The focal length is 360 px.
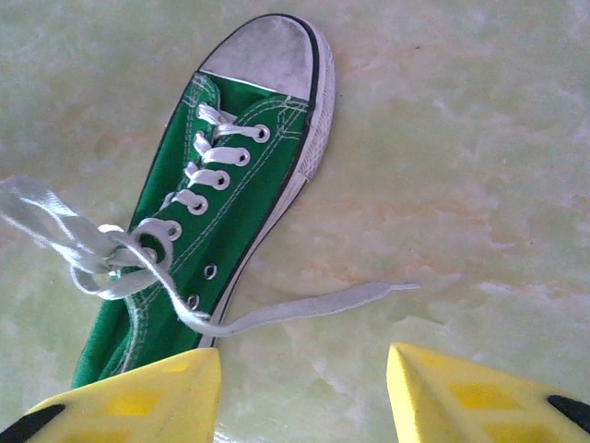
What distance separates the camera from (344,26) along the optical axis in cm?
23.5

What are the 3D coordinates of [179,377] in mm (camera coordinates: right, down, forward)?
(-24, 32, 74)

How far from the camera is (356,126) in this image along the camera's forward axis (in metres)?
0.220

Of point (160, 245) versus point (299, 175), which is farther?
point (299, 175)

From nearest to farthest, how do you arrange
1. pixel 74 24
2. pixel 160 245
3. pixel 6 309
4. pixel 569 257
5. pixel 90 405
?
pixel 90 405 < pixel 160 245 < pixel 569 257 < pixel 6 309 < pixel 74 24

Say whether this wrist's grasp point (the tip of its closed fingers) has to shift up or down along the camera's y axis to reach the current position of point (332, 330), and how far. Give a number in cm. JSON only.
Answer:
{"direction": "down", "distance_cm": 2.4}

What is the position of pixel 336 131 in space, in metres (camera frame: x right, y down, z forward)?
(0.024, -0.056, 0.222)

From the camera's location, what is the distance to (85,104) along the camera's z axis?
0.839 feet

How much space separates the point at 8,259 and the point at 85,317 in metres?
0.073

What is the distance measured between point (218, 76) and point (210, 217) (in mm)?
81

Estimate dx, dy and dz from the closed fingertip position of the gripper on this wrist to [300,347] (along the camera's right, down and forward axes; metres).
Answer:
(0.000, 0.034, 0.108)

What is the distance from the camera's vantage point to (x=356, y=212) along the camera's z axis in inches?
8.27

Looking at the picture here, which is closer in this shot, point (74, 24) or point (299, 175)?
point (299, 175)

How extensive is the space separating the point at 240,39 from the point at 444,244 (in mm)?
161

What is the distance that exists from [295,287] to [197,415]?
134 mm

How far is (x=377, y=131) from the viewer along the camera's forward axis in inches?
8.57

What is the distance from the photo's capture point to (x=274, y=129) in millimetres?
189

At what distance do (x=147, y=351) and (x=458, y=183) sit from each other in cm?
18.6

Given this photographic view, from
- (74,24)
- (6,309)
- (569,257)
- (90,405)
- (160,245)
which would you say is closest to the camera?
(90,405)

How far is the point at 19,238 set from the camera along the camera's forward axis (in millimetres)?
243

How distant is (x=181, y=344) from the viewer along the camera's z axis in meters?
0.177

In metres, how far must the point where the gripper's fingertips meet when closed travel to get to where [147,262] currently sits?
0.089

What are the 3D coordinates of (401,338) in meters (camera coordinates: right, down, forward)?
(0.056, 0.063, 0.193)

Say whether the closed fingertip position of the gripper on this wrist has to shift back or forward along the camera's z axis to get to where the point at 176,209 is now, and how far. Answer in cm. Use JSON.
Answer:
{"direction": "forward", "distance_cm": 7.5}

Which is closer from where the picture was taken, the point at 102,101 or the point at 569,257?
the point at 569,257

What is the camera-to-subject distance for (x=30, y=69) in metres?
0.270

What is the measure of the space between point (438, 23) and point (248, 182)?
160 mm
